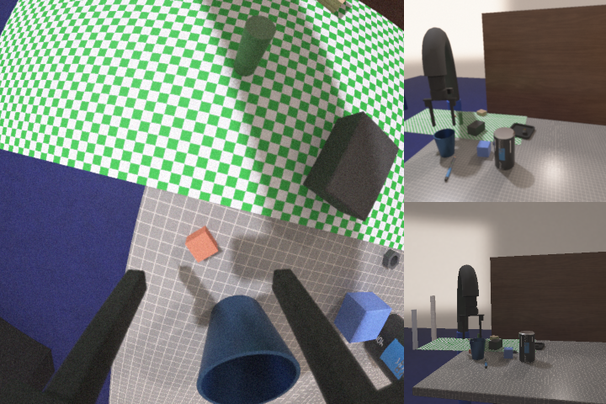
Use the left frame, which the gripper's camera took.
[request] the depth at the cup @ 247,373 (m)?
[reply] It's roughly 0.154m from the lens.
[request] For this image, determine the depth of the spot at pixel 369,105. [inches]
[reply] It's 6.4in away.
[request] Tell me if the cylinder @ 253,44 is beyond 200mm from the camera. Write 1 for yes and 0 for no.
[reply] 0
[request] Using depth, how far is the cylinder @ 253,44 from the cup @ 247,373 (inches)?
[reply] I get 9.6in.
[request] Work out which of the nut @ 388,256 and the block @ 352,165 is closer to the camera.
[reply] The closer one is the block.
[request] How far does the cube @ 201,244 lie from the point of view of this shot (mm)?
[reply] Approximately 169mm.
